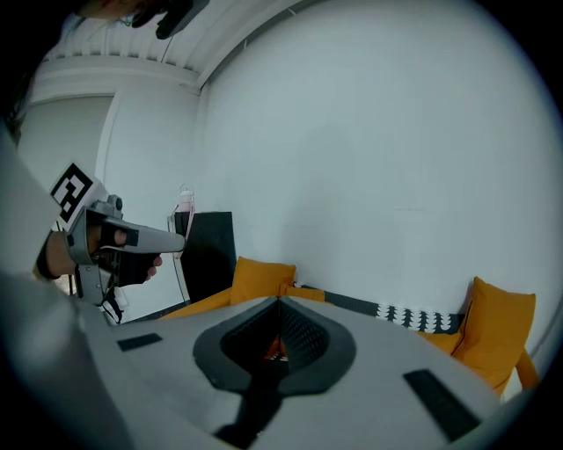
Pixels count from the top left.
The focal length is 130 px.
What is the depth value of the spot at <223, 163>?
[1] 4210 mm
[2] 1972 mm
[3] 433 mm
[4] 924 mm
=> 4
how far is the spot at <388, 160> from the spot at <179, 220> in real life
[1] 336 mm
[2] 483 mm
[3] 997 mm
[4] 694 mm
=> 3
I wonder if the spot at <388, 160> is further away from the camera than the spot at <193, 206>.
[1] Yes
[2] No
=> 2
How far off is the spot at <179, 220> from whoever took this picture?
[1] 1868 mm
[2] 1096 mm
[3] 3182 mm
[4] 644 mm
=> 4
